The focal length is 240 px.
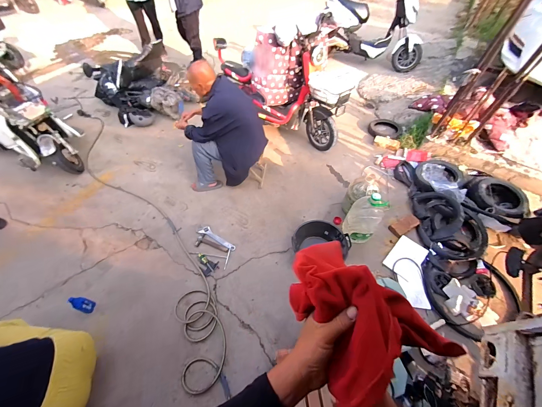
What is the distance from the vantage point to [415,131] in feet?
7.337

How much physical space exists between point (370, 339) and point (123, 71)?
280.1 centimetres

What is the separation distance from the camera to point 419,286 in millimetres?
1568

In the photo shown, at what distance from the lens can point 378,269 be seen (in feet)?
5.275

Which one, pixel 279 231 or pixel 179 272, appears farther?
pixel 279 231

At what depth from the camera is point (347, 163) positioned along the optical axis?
2.186m

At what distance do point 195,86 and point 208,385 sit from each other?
1.696 meters

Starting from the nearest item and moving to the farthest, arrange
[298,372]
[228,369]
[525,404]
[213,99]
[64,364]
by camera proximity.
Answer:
[298,372], [525,404], [64,364], [228,369], [213,99]

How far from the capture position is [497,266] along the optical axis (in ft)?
5.203

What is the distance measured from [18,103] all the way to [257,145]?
5.915 feet

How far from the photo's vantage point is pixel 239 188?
6.376 ft

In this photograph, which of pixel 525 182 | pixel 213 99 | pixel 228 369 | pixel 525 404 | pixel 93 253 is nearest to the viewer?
pixel 525 404

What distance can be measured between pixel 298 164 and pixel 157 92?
5.255 feet

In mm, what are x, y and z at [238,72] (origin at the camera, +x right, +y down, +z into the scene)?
(-310, -1244, 2276)

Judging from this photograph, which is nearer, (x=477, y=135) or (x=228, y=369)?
(x=228, y=369)

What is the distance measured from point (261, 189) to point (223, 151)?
0.452 meters

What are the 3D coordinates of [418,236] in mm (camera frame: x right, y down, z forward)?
(1078, 238, 1748)

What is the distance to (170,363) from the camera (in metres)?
1.271

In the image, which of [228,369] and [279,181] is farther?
[279,181]

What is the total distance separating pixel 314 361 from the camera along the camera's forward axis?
32.7cm

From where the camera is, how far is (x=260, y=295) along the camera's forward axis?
1.513 metres

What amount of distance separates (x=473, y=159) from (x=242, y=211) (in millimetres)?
2020

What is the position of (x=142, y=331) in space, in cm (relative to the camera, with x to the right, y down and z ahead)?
(-73.5, 72.8, 136.7)
